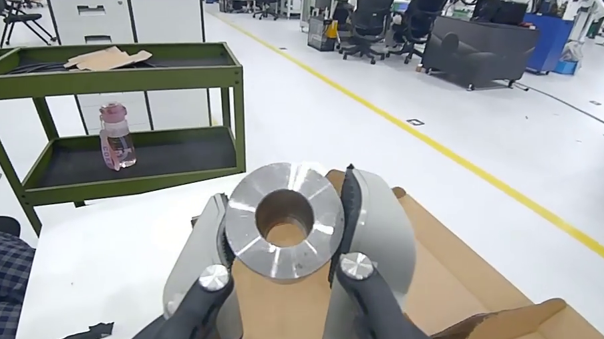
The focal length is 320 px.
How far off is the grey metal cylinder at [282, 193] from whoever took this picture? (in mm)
115
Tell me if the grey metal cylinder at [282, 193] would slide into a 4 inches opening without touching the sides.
yes
